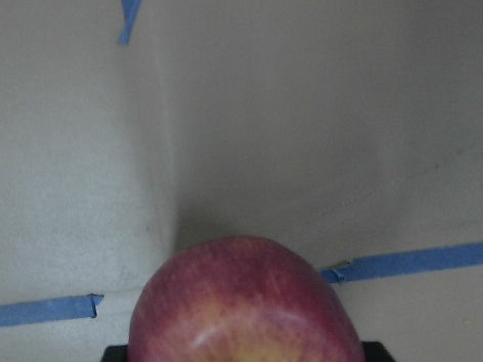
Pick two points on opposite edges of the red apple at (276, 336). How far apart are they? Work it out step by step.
Real size ≈ 6.7 cm
Endpoints: (129, 336), (358, 336)
Apparent size = 358 - 129 = 229 px
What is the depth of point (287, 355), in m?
0.128
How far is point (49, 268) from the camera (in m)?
0.194
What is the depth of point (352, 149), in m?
0.180
